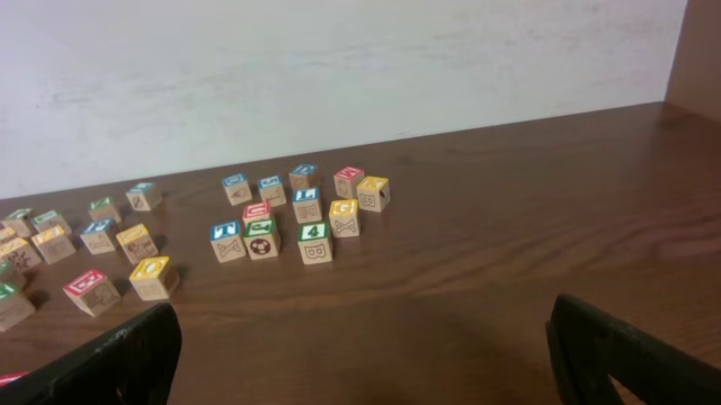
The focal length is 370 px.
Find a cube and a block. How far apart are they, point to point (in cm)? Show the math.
Cube: pixel (313, 240), depth ≈ 36.2 cm
Block: pixel (91, 291), depth ≈ 34.1 cm
Difference in the image plane ≈ 21.2 cm
Depth difference = 36.2 − 34.1 = 2.1 cm
Distance = √(difference in the image plane² + depth difference²) = √(21.2² + 2.1²) = 21.3 cm
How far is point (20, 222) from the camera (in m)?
0.49
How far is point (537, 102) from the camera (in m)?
0.61
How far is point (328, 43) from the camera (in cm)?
54.2
